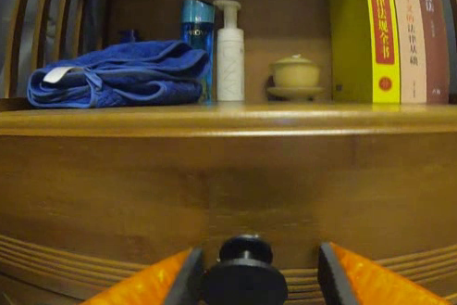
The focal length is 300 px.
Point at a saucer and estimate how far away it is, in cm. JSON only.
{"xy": [292, 93], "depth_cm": 45.3}
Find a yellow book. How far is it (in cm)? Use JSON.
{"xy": [366, 71], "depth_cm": 37.4}
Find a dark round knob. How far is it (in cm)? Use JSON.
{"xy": [242, 287], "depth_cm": 12.5}
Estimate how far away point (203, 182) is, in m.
0.158
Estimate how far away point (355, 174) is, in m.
0.163
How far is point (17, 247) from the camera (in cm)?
15.7
